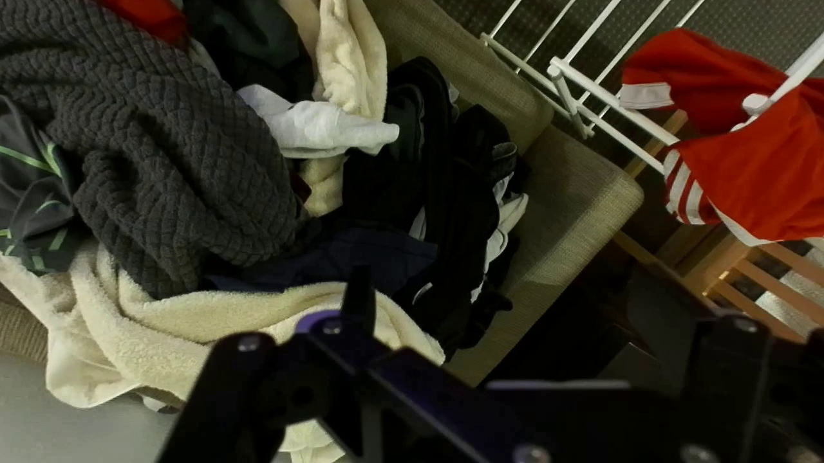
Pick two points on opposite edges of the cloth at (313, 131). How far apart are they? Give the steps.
Physical size: about 7.3 cm
Opposite edges: (307, 158), (320, 101)
Apparent size = sqrt((320 - 307)^2 + (158 - 101)^2) = 58 px
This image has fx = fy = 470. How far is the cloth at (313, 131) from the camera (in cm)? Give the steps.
Depth = focal length * physical size / apparent size = 470 * 7.3 / 58 = 59.2 cm
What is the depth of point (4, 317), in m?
0.62
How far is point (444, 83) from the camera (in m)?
0.80
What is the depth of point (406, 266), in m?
0.64
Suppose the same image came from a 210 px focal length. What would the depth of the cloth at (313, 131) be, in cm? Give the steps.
Depth = focal length * physical size / apparent size = 210 * 7.3 / 58 = 26.4 cm
